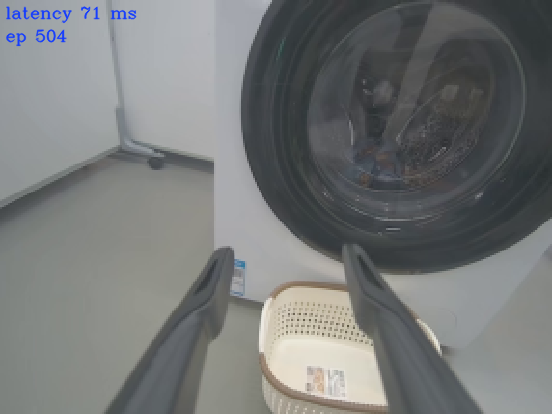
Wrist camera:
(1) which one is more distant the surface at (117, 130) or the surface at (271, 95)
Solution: The surface at (117, 130)
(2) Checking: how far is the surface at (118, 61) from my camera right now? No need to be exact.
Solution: 1019 mm
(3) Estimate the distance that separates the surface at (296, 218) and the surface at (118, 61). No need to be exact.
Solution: 973 mm
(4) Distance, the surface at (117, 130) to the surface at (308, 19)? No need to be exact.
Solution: 1021 mm
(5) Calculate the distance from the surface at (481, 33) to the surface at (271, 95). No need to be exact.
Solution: 276 mm
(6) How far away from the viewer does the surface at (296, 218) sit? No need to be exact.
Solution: 476 mm
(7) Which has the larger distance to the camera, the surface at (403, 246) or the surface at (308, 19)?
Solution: The surface at (403, 246)
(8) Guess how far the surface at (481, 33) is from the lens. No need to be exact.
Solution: 342 mm
